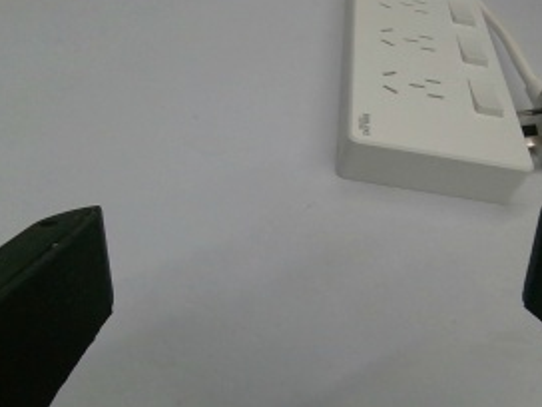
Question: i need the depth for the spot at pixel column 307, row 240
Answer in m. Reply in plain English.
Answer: The depth of the spot at pixel column 307, row 240 is 0.186m.

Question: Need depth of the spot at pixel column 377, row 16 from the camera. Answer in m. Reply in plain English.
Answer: The distance between the lens and the spot at pixel column 377, row 16 is 0.263m.

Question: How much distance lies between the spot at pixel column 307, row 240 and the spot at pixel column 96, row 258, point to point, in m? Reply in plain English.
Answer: The distance separating the spot at pixel column 307, row 240 and the spot at pixel column 96, row 258 is roughly 0.112m.

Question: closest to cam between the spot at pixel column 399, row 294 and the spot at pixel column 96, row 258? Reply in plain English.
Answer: Comparing the spot at pixel column 399, row 294 and the spot at pixel column 96, row 258, the smaller distance from the camera belongs to the spot at pixel column 96, row 258.

